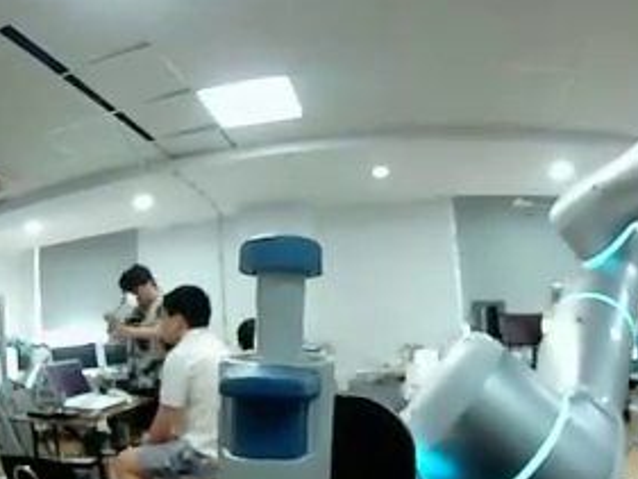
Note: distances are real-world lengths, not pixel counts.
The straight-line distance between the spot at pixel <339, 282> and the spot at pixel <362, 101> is 2.5 metres.
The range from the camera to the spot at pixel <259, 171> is 4.3 metres.
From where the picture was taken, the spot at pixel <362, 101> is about 3.4 metres away.
